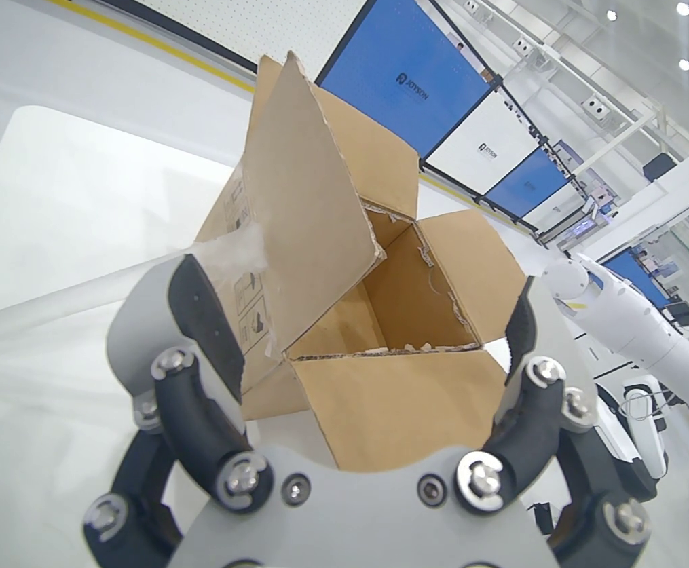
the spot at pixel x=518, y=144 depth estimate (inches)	135
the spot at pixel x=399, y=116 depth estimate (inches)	106
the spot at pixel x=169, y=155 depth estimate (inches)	20
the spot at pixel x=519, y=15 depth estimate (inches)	193
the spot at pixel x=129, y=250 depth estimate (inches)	15
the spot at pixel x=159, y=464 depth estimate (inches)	3
